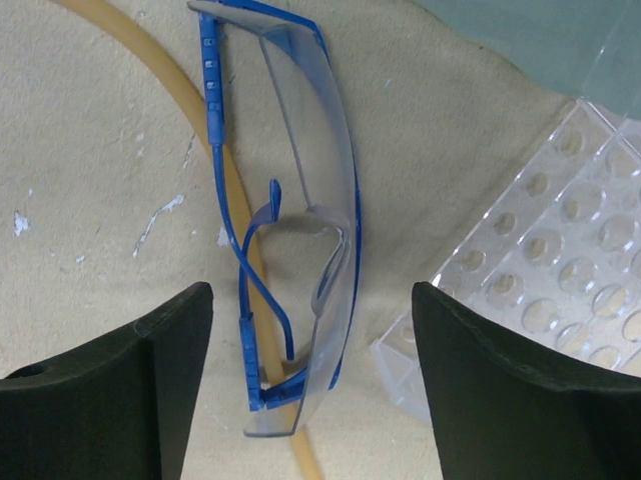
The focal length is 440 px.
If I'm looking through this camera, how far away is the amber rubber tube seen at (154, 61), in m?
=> Approximately 0.141 meters.
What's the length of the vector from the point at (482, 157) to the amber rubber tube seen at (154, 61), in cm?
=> Approximately 12.2 centimeters.
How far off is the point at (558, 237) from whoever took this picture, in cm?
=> Approximately 18.2 centimeters.
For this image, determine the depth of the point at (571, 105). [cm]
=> Approximately 16.4 centimeters.
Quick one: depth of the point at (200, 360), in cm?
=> Approximately 13.2 centimeters.
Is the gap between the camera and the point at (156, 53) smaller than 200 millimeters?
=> Yes.
